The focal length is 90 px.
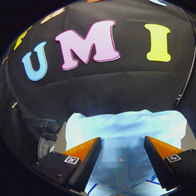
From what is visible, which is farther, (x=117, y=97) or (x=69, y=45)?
(x=117, y=97)

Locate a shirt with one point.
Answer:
(126,127)

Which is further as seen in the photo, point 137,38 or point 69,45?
point 69,45

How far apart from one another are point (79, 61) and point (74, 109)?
0.453 metres

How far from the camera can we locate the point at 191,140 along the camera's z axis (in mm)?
94

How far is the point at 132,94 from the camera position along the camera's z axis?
1.897 ft

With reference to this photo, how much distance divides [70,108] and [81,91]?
225 millimetres

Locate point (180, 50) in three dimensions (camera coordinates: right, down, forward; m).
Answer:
(0.474, -0.367, 0.297)

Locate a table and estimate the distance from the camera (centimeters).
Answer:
(60,139), 23.3 centimeters

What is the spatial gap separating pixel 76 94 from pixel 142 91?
18.65 inches

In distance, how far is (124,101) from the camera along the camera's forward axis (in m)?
0.622

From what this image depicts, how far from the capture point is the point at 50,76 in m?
0.578

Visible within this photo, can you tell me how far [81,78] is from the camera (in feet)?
1.831

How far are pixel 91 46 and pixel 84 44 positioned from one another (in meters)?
0.049

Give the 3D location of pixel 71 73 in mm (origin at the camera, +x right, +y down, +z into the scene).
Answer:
(-185, -180, 547)

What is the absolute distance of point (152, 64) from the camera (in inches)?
16.45

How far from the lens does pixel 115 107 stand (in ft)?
2.203

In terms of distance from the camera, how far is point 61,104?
0.740 meters
